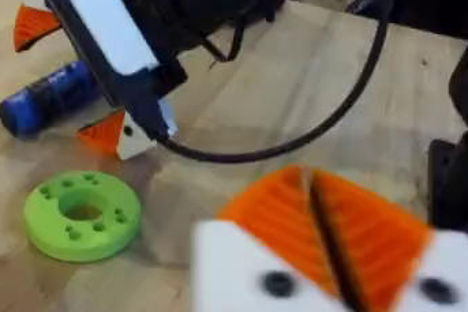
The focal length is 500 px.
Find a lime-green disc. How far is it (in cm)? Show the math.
Pixel: (82, 209)
Edge pixels: (23, 217), (139, 217)
Apparent size = 139 - 23 = 116 px
Physical size ~ 8.7 cm
Depth = focal length * physical size / apparent size = 500 * 8.7 / 116 = 37.5 cm
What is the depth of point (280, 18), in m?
0.845
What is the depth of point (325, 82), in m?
0.660
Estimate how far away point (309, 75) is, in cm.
67.5
